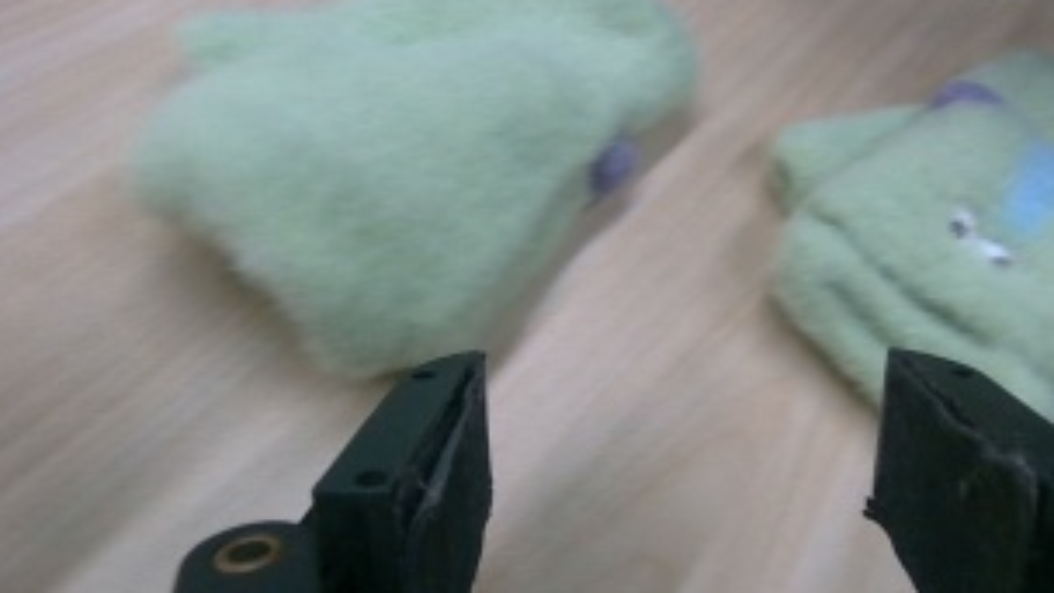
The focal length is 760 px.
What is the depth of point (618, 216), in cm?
16.4
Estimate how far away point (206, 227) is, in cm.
11.7
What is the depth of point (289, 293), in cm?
11.4
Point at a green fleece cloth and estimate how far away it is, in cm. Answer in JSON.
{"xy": [386, 143], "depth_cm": 12.5}
